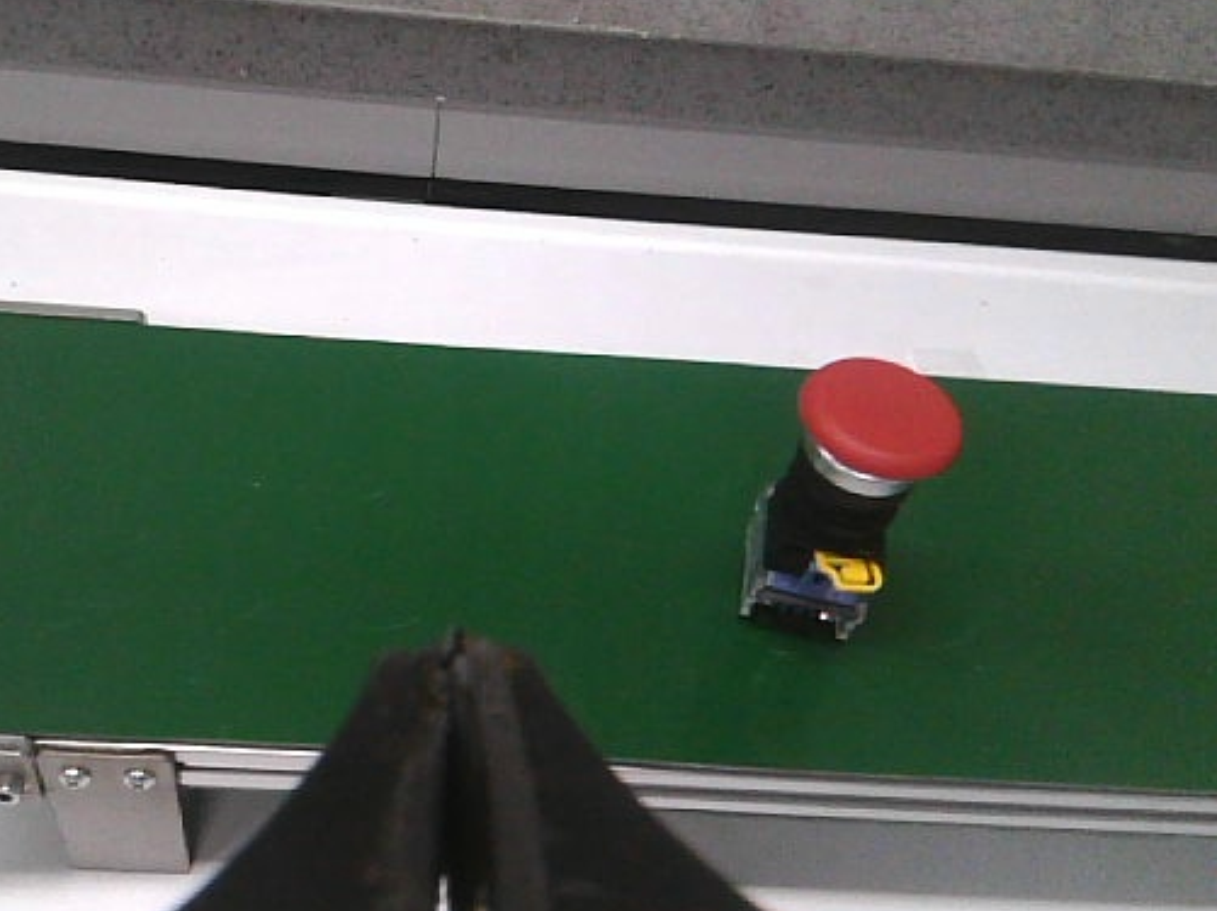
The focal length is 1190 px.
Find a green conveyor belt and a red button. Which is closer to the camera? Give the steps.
Green conveyor belt: pixel (93, 528), depth ≈ 33.3 cm
Red button: pixel (880, 419), depth ≈ 29.3 cm
Comparison: 29.3 < 33.3
Closer to the camera: red button
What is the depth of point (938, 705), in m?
0.318
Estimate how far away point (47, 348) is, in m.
0.376
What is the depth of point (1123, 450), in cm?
38.6
